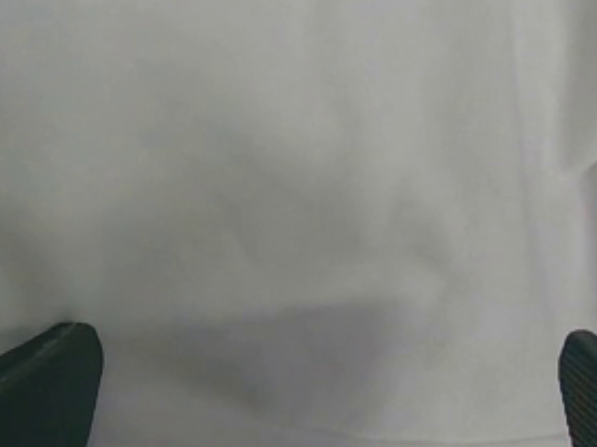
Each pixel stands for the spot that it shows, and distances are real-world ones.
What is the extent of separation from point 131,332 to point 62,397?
0.022m

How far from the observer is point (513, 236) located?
0.643 ft

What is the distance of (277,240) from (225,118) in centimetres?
2.6

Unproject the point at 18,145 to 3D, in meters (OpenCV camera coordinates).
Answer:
(-0.043, -0.012, 0.134)

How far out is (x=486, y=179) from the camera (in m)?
0.191

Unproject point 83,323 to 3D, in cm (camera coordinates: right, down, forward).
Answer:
(-3.6, 1.7, 14.7)

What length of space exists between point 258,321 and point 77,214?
0.043 meters

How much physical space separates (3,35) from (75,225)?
3.2 centimetres

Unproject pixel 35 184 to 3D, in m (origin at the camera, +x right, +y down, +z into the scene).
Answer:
(-0.041, -0.006, 0.137)

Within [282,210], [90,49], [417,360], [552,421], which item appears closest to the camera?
[90,49]

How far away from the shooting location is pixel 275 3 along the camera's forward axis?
15.7cm

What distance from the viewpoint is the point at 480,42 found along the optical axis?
18.6 cm

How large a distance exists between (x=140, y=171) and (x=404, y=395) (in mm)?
79

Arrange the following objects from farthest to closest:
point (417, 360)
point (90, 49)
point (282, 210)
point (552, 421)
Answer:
point (552, 421), point (417, 360), point (282, 210), point (90, 49)

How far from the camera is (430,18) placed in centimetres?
17.8

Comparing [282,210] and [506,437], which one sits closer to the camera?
[282,210]

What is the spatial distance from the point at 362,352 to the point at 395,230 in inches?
1.04

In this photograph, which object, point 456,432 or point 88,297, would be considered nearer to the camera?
point 88,297

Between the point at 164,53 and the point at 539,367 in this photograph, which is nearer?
the point at 164,53

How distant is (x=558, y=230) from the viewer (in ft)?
0.678

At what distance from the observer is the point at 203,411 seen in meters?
0.163

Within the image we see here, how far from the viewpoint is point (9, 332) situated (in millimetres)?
140

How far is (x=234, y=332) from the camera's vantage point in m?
0.164
